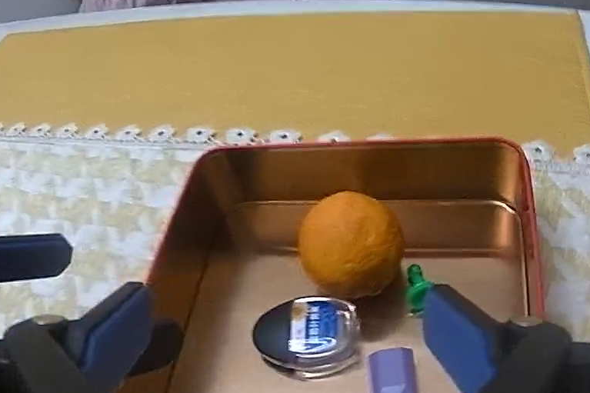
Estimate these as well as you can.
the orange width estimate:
0.051 metres.
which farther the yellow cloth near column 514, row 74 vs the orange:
The yellow cloth.
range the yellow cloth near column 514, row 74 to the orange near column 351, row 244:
0.221 metres.
